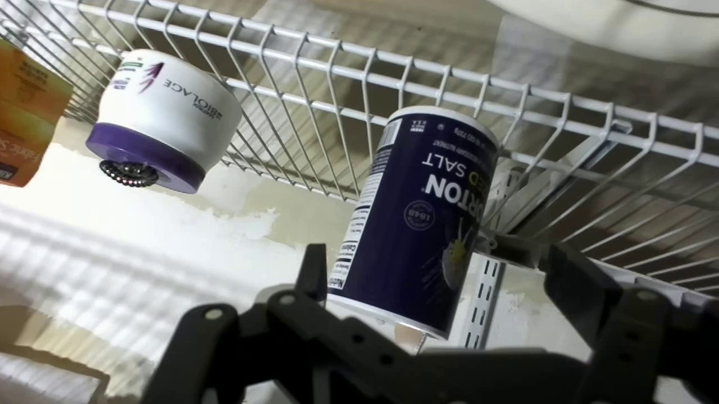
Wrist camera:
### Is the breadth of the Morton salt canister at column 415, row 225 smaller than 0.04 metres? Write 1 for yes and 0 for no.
0

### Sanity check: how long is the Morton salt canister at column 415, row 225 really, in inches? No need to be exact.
5

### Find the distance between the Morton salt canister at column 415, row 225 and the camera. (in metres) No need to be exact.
0.24

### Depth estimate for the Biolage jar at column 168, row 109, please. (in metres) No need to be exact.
0.31

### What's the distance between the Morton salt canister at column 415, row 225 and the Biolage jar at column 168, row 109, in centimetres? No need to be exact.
20

